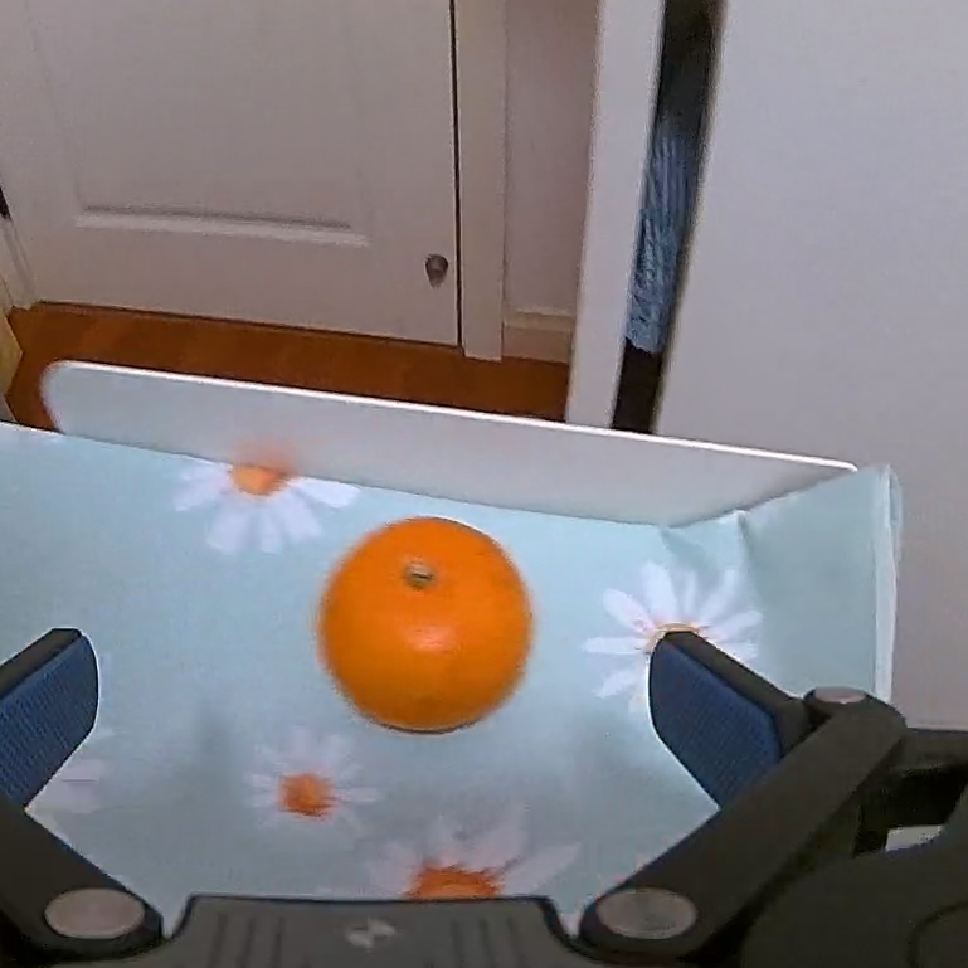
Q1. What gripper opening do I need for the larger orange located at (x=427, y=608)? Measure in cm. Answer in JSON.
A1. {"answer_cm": 5.5}

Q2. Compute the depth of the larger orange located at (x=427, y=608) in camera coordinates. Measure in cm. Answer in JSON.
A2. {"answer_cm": 23.3}

